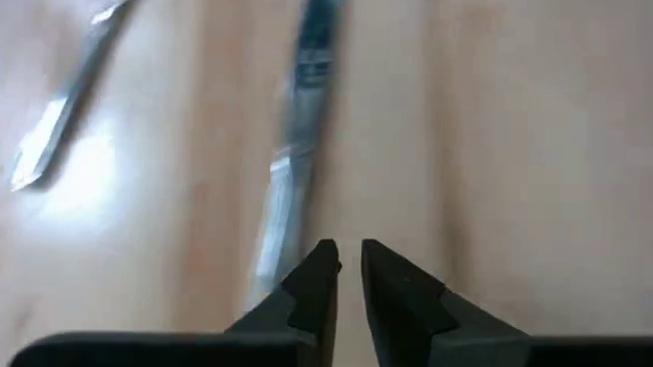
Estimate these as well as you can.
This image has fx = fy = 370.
**Judging from the image, how far is pixel (158, 318) from the knife blade seen at (292, 164), in centimeters? Reply in plain English.**
About 8.6 cm.

**Judging from the image, how far is pixel (292, 104) from pixel (5, 148), in centimeters? Reply in plain English.**
About 17.3 cm.

**Judging from the image, how far is pixel (547, 152) from pixel (81, 89), in centimeters? Reply in plain English.**
About 23.0 cm.

**Judging from the image, how far is pixel (0, 234) from pixel (630, 75), in centimeters? Reply in plain English.**
About 29.3 cm.

